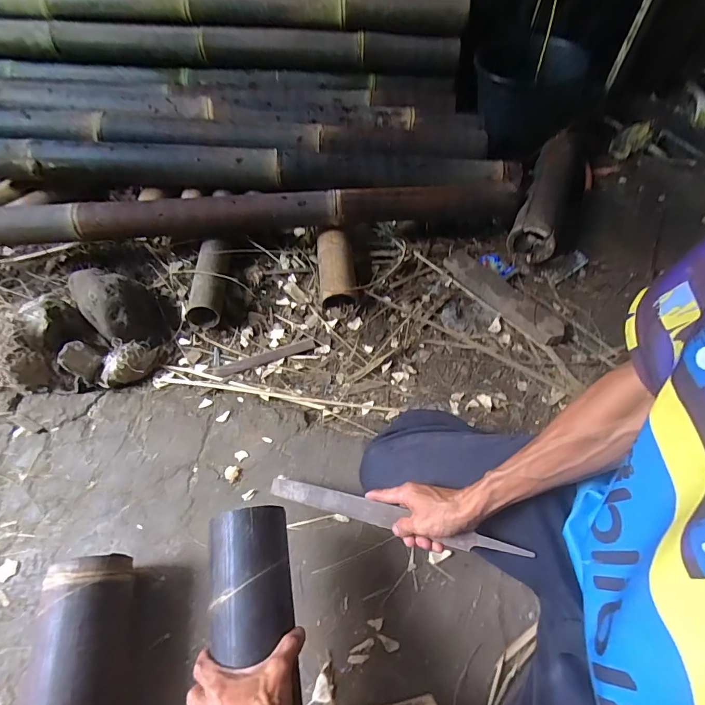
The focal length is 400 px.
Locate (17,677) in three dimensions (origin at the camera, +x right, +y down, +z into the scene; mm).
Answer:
(-430, 417, 517)

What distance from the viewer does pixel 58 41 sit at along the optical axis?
99.2 cm

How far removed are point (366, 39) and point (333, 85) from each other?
124 mm

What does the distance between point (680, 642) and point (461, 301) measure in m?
0.72

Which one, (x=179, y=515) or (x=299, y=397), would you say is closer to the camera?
(x=179, y=515)

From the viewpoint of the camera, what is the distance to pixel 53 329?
0.75m

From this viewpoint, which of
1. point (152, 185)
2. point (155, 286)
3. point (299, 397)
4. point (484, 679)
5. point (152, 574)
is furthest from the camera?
point (152, 185)

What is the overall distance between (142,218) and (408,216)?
55.5 centimetres

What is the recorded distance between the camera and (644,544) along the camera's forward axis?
0.27m

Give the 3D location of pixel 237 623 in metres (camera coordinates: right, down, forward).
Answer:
(-0.115, 0.271, 0.401)

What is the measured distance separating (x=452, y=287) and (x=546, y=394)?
304mm

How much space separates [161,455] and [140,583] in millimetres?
184

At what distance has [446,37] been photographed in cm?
98.8

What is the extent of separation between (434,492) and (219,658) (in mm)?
270

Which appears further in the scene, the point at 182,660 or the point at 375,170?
the point at 375,170

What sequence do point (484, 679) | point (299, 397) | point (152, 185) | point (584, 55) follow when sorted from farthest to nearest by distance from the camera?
point (584, 55)
point (152, 185)
point (299, 397)
point (484, 679)

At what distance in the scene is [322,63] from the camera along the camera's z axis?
100.8 cm

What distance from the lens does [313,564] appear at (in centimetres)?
57.4

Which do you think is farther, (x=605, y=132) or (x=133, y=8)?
(x=605, y=132)

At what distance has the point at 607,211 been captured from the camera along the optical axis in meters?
1.02

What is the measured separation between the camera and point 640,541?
27.4 centimetres

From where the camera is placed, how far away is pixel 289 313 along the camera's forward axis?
843 mm

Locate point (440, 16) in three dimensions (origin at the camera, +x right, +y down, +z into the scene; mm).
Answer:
(212, -806, 972)
